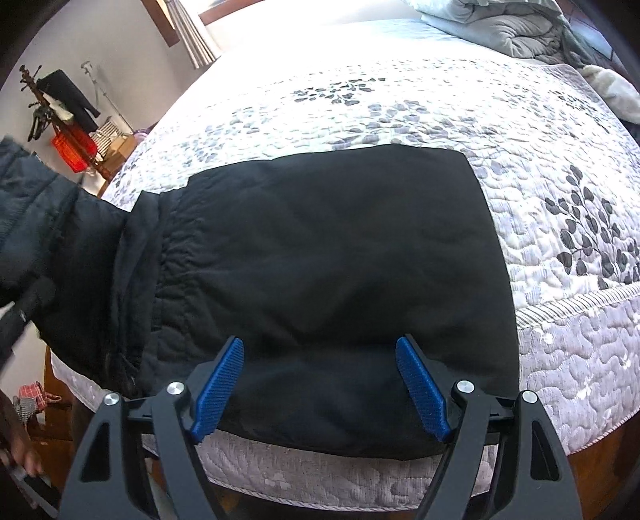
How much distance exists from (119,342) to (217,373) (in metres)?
0.178

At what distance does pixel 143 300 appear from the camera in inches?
6.98

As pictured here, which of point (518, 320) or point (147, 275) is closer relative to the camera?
point (518, 320)

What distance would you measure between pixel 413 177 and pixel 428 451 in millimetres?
171

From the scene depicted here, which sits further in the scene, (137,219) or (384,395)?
(137,219)

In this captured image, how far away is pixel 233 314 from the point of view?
0.148 meters

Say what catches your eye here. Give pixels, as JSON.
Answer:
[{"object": "bed", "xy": [560, 360]}, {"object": "bunched blanket", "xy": [512, 28]}]

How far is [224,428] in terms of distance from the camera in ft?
0.431

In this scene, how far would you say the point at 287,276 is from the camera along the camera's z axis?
14.5 cm

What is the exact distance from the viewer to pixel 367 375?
0.395 ft

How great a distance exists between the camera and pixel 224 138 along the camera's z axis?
362 millimetres

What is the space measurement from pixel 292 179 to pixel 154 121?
9.253 ft

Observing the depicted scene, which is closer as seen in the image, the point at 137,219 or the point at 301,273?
the point at 301,273

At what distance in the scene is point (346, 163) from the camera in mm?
162

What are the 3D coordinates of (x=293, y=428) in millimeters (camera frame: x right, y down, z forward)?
(-15, 86, 116)

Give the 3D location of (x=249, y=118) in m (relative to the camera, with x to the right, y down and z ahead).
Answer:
(-0.131, -0.288, 0.382)

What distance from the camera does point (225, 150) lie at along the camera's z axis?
13.20 inches

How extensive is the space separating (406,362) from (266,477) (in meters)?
0.147
